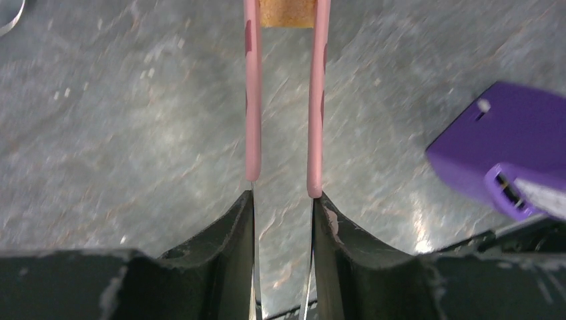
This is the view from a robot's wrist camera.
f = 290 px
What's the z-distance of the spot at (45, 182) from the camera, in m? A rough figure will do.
approx. 0.23 metres
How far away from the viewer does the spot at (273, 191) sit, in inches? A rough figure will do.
approx. 11 inches
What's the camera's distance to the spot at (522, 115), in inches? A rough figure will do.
approx. 10 inches
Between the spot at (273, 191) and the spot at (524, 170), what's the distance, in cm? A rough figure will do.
approx. 20 centimetres
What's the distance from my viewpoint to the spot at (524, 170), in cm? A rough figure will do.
approx. 22 centimetres
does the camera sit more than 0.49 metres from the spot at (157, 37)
no
